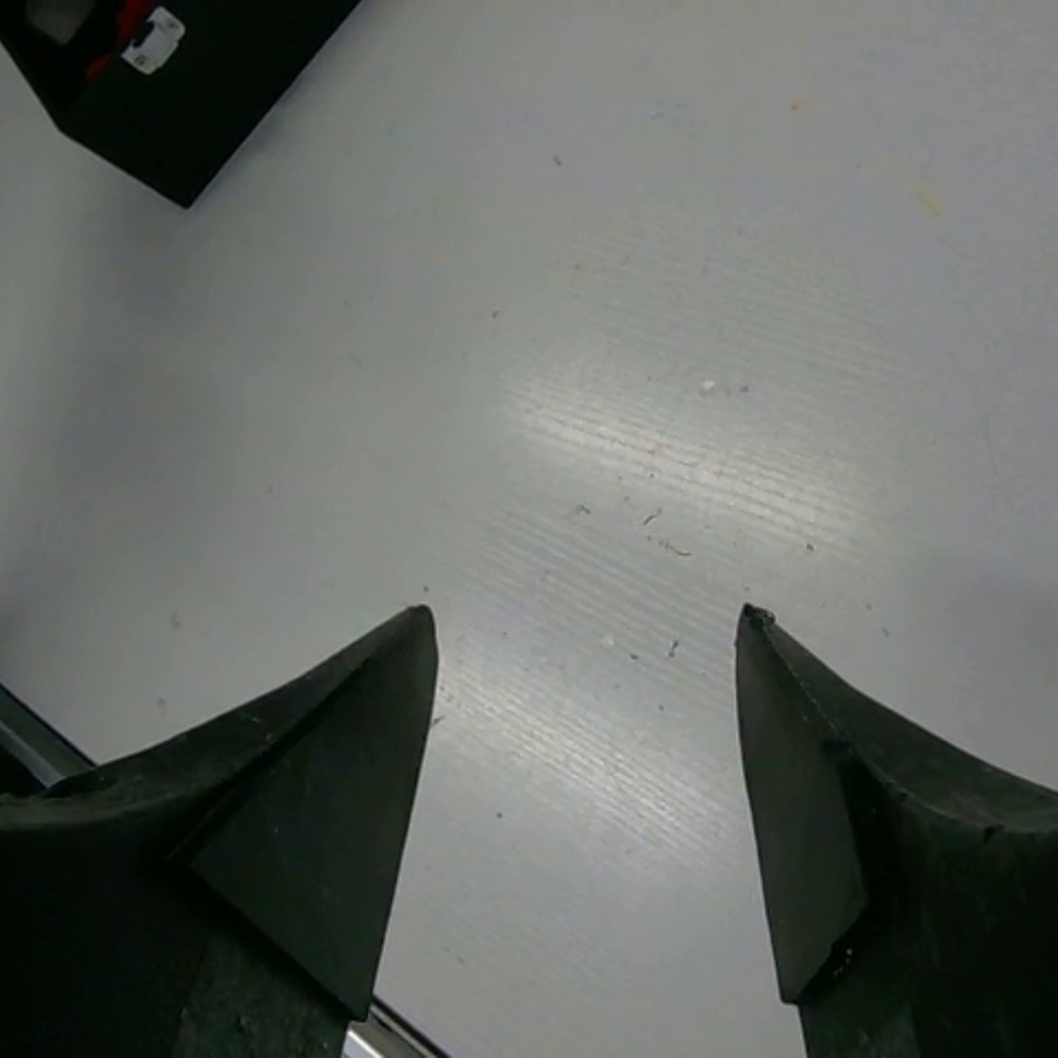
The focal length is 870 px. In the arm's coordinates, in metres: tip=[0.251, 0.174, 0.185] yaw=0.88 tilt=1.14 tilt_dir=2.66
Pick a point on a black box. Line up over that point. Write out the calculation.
Black box: at (221, 60)
Where the gripper would land: (806, 677)
Offset right in the image: about -0.270 m
Offset up in the image: about 0.311 m
Image right, in the arm's axes = (cos(yaw), sin(yaw)) = (cos(0.88), sin(0.88)) = (0.637, 0.771)
Image up, in the arm's axes = (-sin(yaw), cos(yaw)) = (-0.771, 0.637)
Move = offset right * image right + offset up * image up = -0.270 * (0.637, 0.771) + 0.311 * (-0.771, 0.637) = (-0.412, -0.010) m
Goal = tip + move = (0.251, 0.174) + (-0.412, -0.010) = (-0.161, 0.164) m
Length of the move = sqrt((-0.412)^2 + (-0.010)^2) = 0.412 m
Lined up to begin with (within 0.02 m)? 0.412 >= 0.02, so no
